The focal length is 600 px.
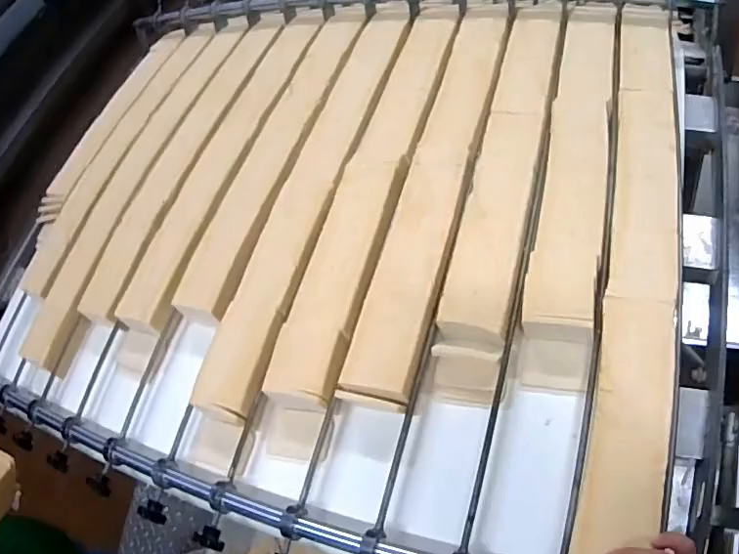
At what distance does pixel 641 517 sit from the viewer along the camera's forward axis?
1.472 ft

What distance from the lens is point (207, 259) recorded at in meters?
0.821

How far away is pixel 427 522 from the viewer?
58.3cm

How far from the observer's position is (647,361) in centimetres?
54.4

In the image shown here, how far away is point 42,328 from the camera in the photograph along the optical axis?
881 mm

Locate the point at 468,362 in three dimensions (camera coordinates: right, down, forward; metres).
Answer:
(0.105, 0.093, 0.637)

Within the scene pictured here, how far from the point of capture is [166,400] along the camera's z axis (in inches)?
30.61

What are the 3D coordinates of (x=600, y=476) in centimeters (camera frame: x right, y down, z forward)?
(20.5, 18.4, 49.5)

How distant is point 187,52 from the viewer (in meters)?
1.158

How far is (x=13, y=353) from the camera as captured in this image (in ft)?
2.985

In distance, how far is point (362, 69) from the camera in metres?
0.927

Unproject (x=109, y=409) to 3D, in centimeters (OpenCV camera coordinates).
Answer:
(-38.4, 19.1, 80.4)
